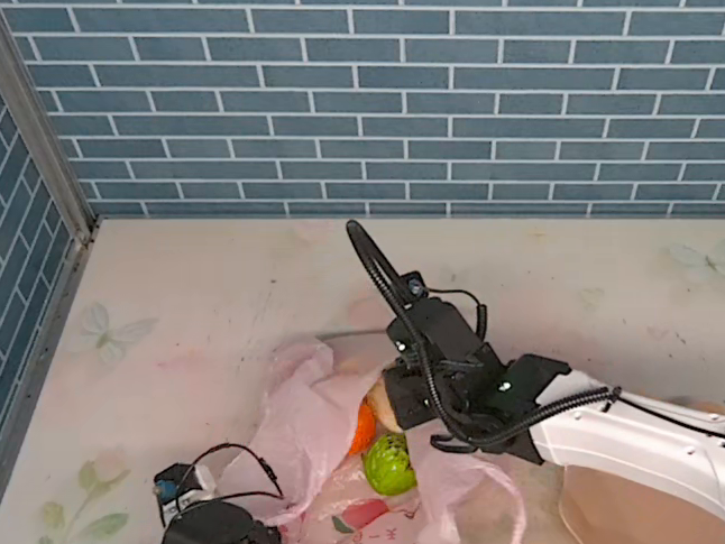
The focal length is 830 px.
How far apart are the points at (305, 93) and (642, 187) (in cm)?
50.9
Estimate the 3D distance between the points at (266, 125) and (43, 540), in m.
0.59
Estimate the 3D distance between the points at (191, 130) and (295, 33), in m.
0.22
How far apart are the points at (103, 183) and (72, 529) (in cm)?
52.9
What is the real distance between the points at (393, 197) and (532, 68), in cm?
30.0
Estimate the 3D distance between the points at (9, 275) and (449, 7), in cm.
66.5
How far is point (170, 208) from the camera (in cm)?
126.7
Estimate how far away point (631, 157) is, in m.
1.19
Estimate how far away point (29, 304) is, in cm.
113.2
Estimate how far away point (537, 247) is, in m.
1.22
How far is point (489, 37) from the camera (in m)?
1.03
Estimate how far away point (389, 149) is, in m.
1.18
